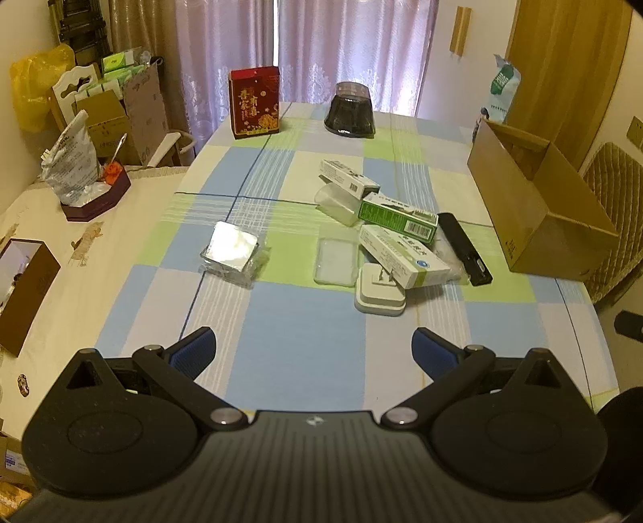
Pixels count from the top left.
- depth to point (192, 200): 49.4 centimeters
- point (292, 323) ↔ point (441, 93) distance: 128.2 centimeters
- camera range to point (562, 235): 34.2 centimeters
- point (158, 21) camera depth: 115.6 centimeters
